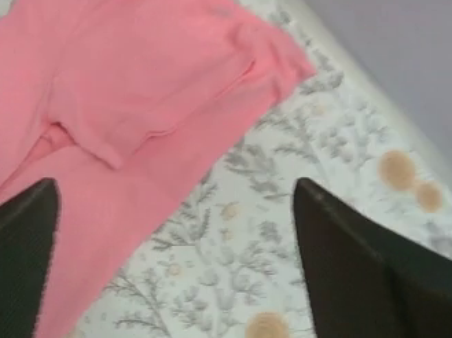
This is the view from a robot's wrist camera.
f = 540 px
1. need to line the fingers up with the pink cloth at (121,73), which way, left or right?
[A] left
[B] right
A
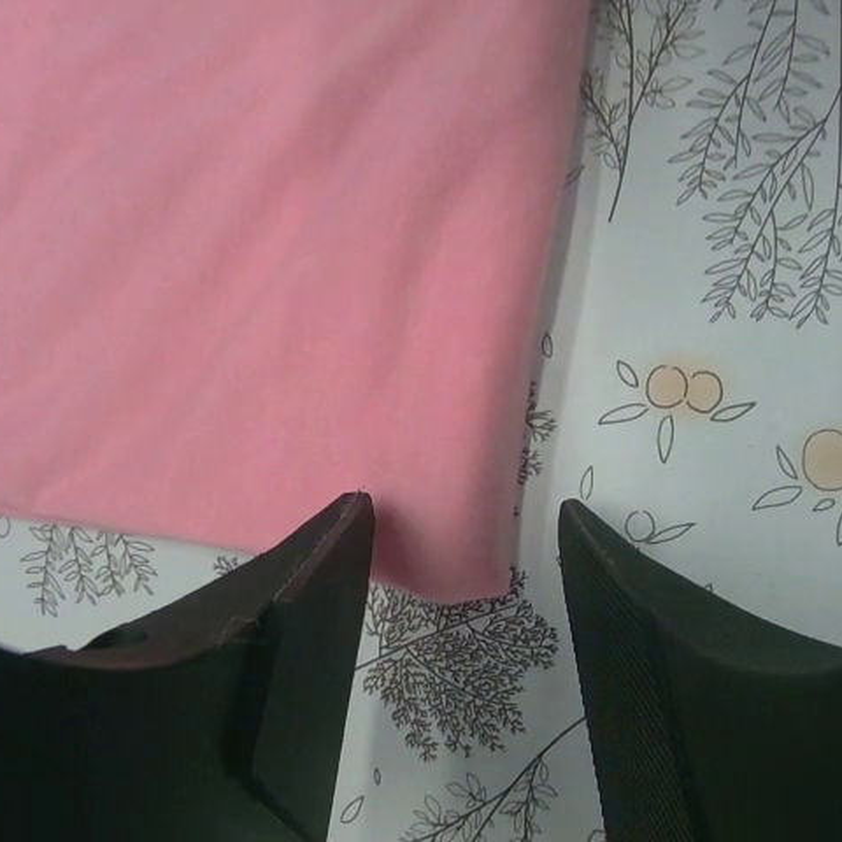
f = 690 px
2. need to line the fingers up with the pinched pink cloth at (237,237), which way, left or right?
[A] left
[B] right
A
